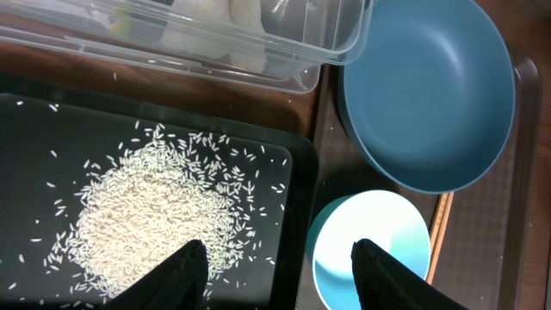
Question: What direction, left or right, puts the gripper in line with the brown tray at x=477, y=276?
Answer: Right

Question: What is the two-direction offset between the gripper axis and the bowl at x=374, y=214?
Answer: 97 millimeters right and 104 millimeters down

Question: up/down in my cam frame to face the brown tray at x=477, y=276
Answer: Down

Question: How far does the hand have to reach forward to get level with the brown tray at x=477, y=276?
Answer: About 170 millimeters

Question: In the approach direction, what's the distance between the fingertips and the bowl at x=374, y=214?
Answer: About 154 millimeters

